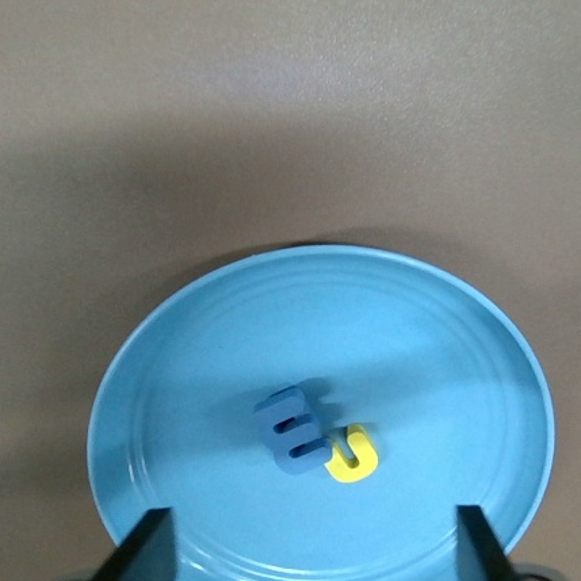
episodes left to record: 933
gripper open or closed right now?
Open

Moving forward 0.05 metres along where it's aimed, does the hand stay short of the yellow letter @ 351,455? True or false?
true

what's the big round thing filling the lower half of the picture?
It's a light blue plate.

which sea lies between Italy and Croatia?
The Adriatic Sea lies between Italy and Croatia.

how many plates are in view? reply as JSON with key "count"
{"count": 1}

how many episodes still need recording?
933 episodes

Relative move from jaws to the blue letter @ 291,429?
0.01 metres to the left, 0.01 metres up, 0.06 metres forward

